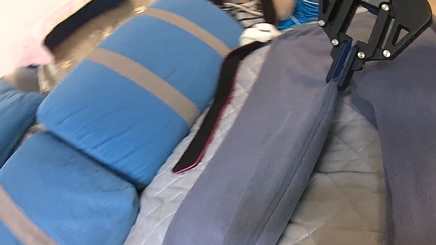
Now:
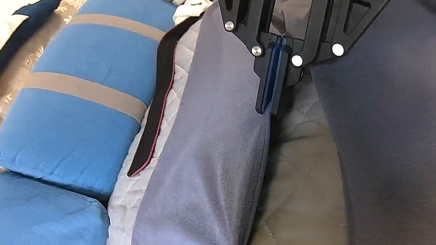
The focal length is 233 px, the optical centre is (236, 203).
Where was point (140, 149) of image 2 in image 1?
[189, 150]
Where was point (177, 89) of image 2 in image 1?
[235, 106]
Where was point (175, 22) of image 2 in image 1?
[241, 42]
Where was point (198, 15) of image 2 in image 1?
[264, 41]
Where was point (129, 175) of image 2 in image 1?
[174, 171]
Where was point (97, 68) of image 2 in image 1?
[162, 63]
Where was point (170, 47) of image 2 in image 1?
[233, 64]
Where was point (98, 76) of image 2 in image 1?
[162, 71]
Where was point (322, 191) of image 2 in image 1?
[365, 216]
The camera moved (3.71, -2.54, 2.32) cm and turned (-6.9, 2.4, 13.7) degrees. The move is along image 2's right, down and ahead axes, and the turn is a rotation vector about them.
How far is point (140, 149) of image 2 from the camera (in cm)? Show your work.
Match in image 1: (189, 150)
Lens distortion: too large to triangulate
Depth by eye ~ 37.0 cm
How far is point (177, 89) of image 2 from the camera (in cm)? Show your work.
Match in image 1: (235, 106)
Lens distortion: too large to triangulate
Depth by eye ~ 37.8 cm
